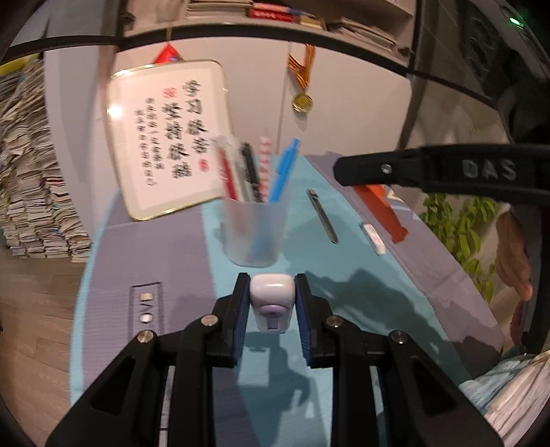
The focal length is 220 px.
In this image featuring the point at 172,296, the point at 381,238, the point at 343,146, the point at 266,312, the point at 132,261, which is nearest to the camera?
the point at 266,312

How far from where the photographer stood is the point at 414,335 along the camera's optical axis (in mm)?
188

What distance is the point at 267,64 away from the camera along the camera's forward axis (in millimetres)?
499

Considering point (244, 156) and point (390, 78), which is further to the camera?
point (390, 78)

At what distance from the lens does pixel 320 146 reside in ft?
2.378

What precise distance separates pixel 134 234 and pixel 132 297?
0.346 feet

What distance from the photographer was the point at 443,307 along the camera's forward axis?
0.215m

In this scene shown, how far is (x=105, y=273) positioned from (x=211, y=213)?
18.2 cm

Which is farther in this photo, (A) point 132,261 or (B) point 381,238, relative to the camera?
(B) point 381,238

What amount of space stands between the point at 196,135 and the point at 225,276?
217 millimetres

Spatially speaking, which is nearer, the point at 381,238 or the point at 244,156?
the point at 244,156

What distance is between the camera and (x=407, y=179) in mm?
87

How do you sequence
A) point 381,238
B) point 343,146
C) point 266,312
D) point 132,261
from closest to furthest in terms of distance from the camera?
point 266,312, point 132,261, point 381,238, point 343,146

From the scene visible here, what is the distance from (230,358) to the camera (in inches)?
2.47

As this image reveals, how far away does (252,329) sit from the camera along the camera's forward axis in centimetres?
19.1

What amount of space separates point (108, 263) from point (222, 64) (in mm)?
559

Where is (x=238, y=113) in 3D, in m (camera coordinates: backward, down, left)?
(-0.582, -0.332, 0.110)

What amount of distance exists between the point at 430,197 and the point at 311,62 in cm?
56.4

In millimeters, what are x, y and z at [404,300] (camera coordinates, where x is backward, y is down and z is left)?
(-227, 98, -166)

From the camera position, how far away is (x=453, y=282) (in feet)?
0.816

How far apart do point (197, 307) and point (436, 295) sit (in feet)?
1.035

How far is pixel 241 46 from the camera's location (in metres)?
0.442

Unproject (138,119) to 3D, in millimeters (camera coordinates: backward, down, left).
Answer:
(-241, -153, 201)
